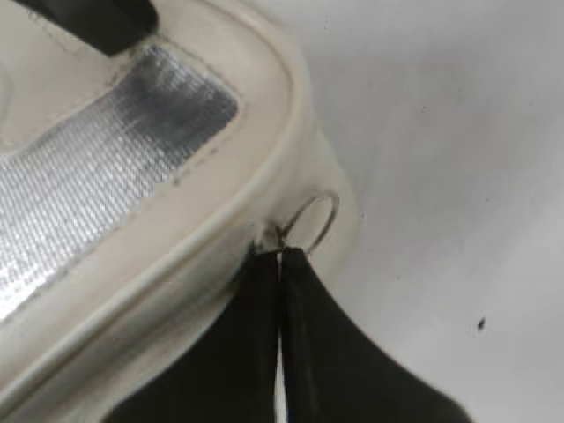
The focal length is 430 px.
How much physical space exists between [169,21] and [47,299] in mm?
73

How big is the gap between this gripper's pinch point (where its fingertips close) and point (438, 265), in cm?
9.8

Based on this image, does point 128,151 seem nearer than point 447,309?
Yes

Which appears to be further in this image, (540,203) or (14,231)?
(540,203)

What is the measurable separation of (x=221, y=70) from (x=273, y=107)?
0.017 metres

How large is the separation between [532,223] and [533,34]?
0.088 metres

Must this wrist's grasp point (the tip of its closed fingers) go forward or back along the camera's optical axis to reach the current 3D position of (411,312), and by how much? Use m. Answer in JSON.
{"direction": "forward", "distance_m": 0.068}

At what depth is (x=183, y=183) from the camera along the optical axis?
9.3 centimetres

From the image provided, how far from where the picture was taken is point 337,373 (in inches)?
2.59

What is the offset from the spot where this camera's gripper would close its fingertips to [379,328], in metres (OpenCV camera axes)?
(0.043, 0.033, 0.070)

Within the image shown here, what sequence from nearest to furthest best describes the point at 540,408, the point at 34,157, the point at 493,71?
the point at 34,157, the point at 540,408, the point at 493,71

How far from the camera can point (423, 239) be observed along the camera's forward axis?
0.195m

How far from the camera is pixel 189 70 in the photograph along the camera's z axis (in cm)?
10.5

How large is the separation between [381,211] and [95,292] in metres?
0.144

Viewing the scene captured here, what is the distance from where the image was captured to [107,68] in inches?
4.49

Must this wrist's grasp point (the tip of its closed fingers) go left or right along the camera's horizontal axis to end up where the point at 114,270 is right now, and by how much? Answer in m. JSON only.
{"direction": "left", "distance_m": 0.033}

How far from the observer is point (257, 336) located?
7.8 centimetres

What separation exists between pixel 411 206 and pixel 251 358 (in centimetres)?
14.5

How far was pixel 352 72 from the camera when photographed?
0.224 m

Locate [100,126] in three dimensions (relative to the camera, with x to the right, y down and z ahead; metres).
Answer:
(-0.045, -0.017, 0.106)

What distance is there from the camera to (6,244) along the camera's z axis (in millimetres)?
96

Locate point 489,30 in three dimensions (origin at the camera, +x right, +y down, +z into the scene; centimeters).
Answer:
(9.8, -7.8, 20.7)

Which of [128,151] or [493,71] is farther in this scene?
[493,71]

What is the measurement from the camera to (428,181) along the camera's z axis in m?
0.199

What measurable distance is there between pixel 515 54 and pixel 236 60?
15.5cm

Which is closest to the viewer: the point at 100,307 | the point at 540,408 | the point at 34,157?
the point at 100,307

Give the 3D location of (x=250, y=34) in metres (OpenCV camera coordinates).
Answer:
(-0.008, -0.038, 0.104)
